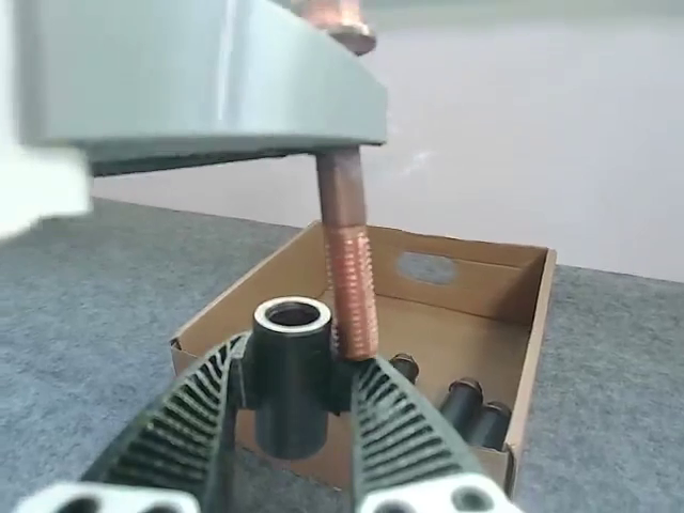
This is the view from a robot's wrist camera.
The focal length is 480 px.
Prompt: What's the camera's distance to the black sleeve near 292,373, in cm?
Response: 10.9 cm

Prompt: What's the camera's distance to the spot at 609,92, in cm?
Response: 36.6 cm

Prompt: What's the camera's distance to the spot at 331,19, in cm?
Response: 8.4 cm

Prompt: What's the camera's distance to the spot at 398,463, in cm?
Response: 8.3 cm

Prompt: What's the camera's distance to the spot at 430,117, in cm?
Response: 43.8 cm

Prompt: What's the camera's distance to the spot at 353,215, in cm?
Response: 9.6 cm

